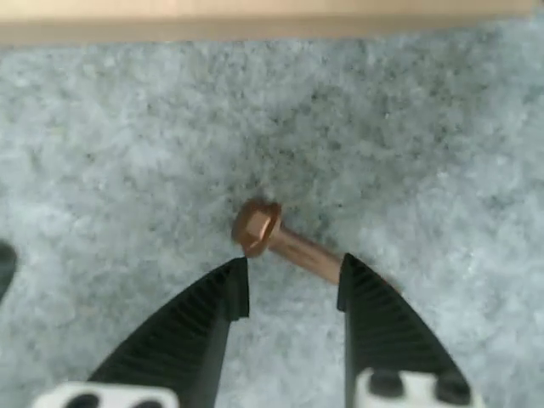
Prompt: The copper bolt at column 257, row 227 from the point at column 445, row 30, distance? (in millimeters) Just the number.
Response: 92

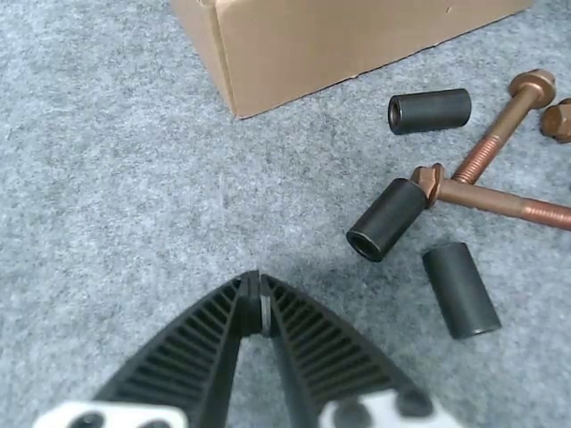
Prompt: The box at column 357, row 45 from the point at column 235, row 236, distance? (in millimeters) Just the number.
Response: 104

